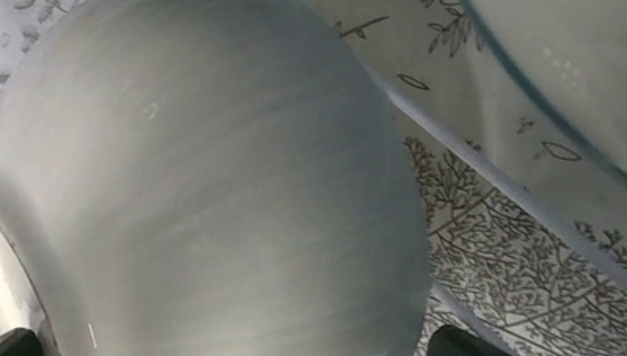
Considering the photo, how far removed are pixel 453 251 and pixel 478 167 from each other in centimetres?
2.3

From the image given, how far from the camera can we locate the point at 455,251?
16.8cm

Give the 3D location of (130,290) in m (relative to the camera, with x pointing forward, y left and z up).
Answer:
(0.117, 0.033, -0.020)

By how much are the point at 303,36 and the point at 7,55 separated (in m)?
0.24

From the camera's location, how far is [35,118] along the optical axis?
12.6 cm

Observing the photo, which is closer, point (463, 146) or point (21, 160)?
point (21, 160)

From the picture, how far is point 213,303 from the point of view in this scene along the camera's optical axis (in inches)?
4.61

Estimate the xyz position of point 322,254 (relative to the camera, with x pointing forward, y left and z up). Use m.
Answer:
(0.122, -0.001, -0.014)

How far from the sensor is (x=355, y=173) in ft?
0.42

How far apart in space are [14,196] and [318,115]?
0.06 m

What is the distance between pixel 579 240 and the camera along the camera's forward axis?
0.474 feet

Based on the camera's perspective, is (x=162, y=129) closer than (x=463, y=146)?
Yes

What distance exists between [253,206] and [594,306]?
77 millimetres

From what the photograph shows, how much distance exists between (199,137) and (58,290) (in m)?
0.04

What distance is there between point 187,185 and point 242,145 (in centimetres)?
1.2

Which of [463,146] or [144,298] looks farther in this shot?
[463,146]

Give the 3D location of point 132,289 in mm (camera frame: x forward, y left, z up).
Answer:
(117, 33, -20)

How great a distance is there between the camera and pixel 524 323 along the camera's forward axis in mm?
159

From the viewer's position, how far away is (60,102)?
124 millimetres

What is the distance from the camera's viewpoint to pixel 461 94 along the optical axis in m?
0.15

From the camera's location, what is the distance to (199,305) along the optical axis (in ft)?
0.38
